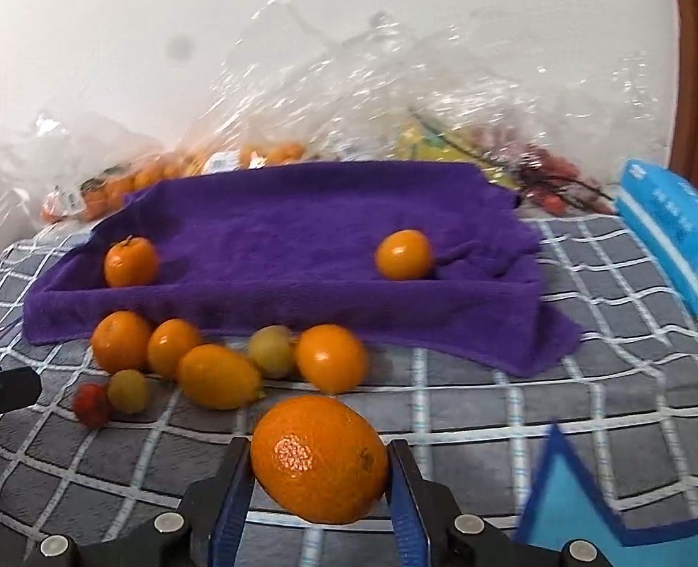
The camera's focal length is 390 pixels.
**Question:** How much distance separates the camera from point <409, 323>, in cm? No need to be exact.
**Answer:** Depth: 20 cm.

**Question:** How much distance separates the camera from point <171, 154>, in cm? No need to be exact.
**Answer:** Depth: 50 cm.

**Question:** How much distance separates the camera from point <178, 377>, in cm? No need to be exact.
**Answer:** Depth: 18 cm.

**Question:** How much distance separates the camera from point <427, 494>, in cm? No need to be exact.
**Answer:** Depth: 8 cm.

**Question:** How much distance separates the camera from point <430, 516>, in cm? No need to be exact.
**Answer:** Depth: 7 cm.

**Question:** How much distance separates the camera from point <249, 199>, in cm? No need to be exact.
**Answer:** Depth: 38 cm.

